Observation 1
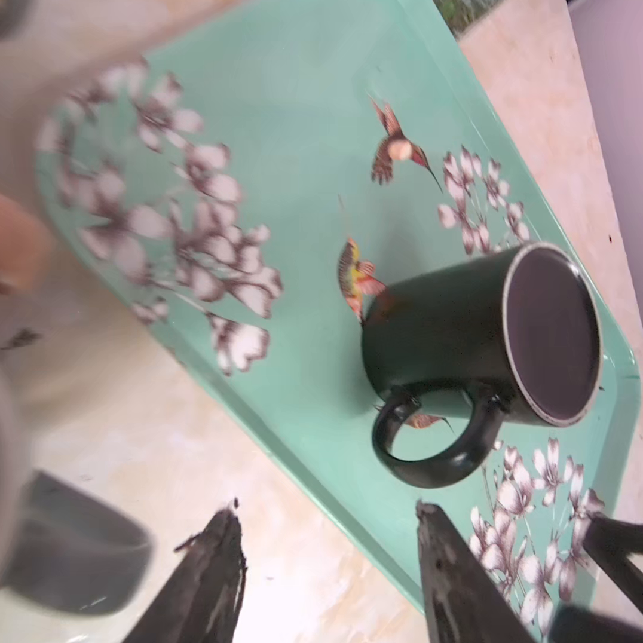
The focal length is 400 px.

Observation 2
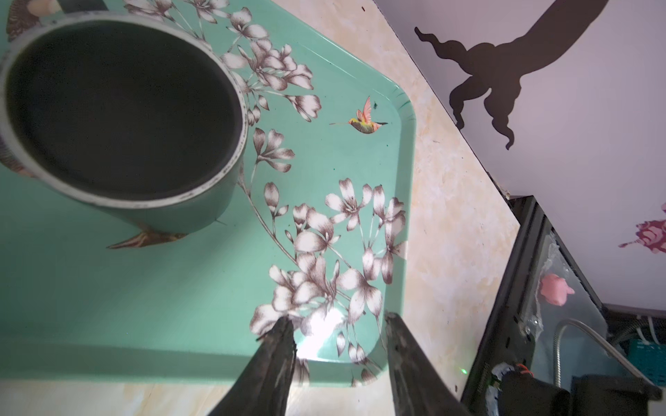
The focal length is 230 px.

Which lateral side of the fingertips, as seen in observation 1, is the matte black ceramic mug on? right
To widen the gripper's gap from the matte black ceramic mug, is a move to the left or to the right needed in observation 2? right
